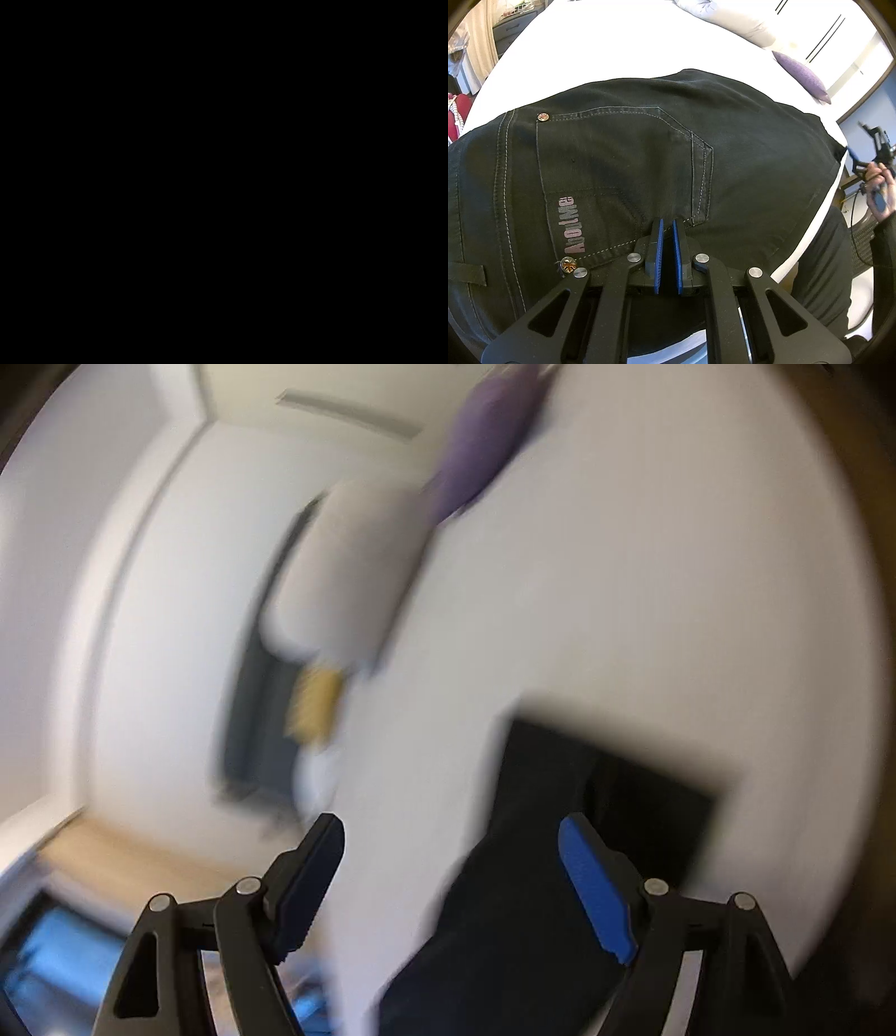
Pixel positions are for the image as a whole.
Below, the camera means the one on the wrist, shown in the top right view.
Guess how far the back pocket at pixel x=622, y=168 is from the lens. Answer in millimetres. 129 millimetres
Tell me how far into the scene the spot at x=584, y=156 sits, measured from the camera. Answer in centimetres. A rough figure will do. 12 centimetres
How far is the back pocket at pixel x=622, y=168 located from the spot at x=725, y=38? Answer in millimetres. 749 millimetres
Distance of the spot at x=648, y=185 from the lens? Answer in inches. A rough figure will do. 5 inches
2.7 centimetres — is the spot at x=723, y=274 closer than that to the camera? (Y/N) N
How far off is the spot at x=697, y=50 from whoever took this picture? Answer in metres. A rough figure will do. 0.34 metres
